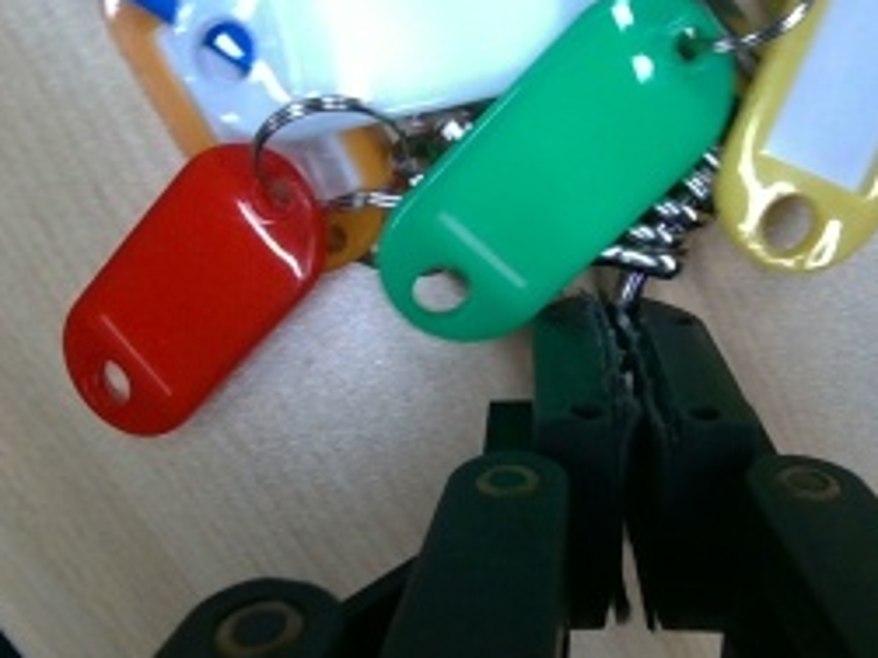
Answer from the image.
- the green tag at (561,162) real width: 2 cm
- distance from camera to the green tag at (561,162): 9 cm
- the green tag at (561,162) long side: 5 cm
